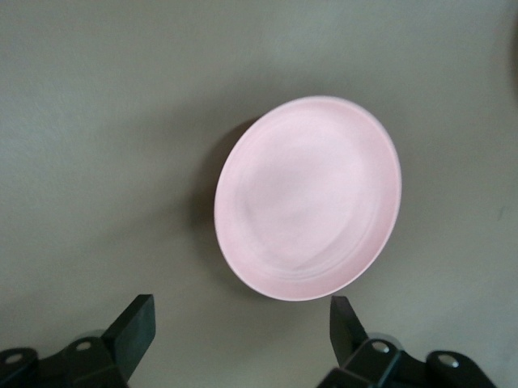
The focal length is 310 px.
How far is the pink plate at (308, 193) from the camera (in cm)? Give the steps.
Physical size ≈ 19.7 cm
Edges: (260, 292), (354, 104)
Size in the image = sqrt((354 - 260)^2 + (292 - 104)^2) = 210 px
Depth = focal length * physical size / size in the image = 310 * 19.7 / 210 = 29.1 cm
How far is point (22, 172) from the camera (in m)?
0.230
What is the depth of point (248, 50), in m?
0.272
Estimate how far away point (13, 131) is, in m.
0.223
